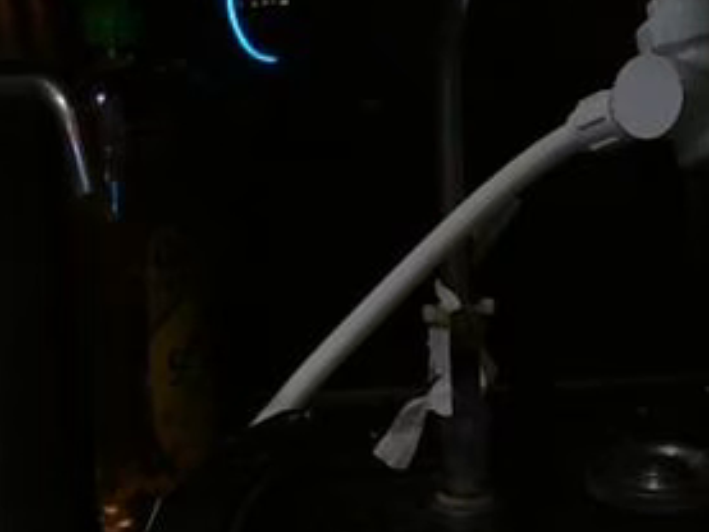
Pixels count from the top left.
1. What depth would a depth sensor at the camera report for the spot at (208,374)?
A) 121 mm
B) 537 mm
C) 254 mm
B)
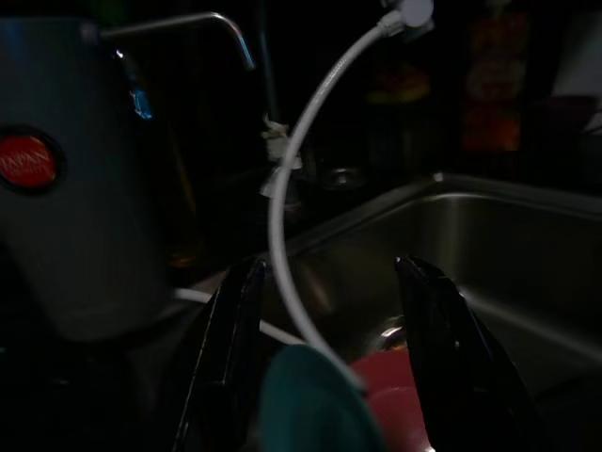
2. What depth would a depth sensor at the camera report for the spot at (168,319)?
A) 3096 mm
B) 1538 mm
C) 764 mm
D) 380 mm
D)
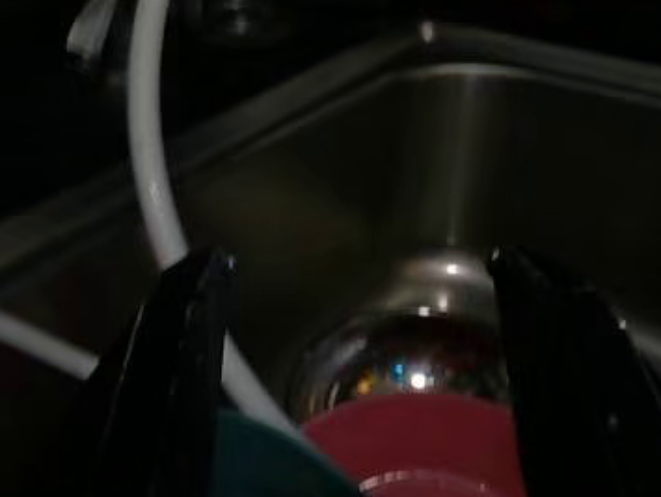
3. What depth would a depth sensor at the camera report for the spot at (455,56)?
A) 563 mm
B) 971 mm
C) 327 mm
A)
